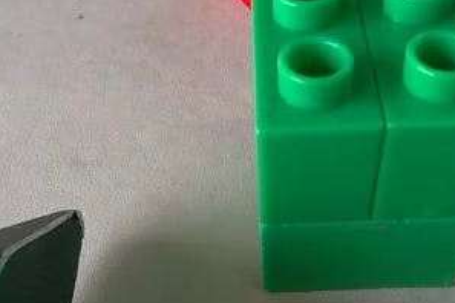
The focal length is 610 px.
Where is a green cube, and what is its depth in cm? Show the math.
Pixel: (317, 106)
Opposite edges: (255, 98), (377, 93)
Span in pixels = sqrt((377 - 255)^2 + (98 - 93)^2) = 122 px
True span: about 1.6 cm
Depth = focal length * true span / span in pixels = 610 * 1.6 / 122 = 8.0 cm
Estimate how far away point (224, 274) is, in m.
0.10
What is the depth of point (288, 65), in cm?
7.9
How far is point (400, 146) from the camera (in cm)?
7.7
